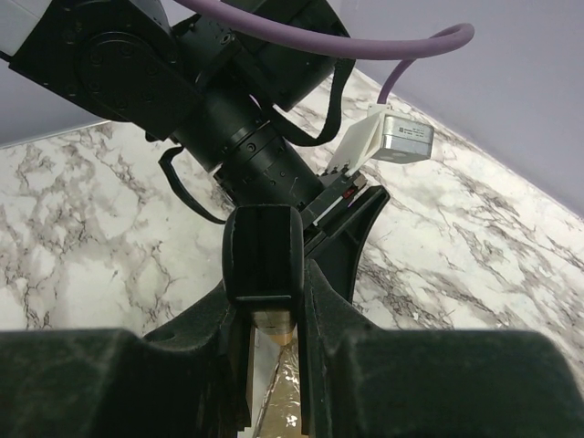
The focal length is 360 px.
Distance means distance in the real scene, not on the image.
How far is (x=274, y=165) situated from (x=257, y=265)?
15.4cm

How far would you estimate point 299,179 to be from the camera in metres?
0.236

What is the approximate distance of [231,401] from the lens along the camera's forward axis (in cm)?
7.7

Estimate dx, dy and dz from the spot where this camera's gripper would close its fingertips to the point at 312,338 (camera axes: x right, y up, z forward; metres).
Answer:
(0.009, -0.004, -0.078)

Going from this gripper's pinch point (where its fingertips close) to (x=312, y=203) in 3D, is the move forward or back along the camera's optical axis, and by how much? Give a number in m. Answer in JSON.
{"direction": "forward", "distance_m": 0.082}

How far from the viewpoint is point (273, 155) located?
0.229m

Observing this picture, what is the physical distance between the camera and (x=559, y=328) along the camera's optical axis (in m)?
0.364

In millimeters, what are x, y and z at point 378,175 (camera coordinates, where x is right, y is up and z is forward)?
(116, 64, 497)

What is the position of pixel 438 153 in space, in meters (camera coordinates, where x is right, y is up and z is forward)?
(0.219, 0.104, 0.544)

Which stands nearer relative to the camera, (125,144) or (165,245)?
(165,245)

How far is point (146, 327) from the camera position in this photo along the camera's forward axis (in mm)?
323

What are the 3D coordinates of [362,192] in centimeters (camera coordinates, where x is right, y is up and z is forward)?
(4.8, 2.1, 25.3)

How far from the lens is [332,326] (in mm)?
78

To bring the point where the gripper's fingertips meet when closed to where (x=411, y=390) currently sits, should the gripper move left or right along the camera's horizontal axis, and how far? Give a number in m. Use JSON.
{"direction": "right", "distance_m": 0.016}

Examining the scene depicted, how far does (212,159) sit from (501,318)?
32.9 cm

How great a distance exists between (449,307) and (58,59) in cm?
37.4

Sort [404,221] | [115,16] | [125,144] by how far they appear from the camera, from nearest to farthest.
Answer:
[115,16], [404,221], [125,144]

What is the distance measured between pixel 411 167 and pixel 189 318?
1.577 ft

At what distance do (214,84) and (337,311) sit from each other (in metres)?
0.173

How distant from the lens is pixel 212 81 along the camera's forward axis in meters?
0.212

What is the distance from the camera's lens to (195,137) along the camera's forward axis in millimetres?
221

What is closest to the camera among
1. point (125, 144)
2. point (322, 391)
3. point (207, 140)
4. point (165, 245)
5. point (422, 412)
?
point (422, 412)

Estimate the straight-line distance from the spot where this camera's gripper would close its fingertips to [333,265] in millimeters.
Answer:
101

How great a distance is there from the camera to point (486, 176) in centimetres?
51.9

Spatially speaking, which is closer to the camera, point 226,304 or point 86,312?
point 226,304

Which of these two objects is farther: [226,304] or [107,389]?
[226,304]

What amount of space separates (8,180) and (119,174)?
0.125m
